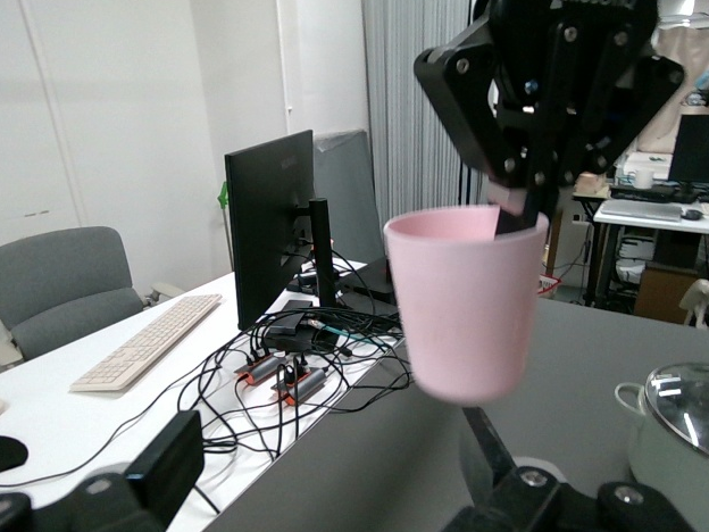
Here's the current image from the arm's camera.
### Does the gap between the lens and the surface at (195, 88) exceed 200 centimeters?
yes

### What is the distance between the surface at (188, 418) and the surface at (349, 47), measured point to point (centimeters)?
That's roughly 260.3 centimeters.

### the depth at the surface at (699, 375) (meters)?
0.614 meters or so.

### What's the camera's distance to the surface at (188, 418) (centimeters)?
Around 14.1 centimeters.

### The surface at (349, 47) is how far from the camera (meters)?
Roughly 2.422 meters.

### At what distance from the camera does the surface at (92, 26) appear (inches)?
The depth is 79.1 inches.

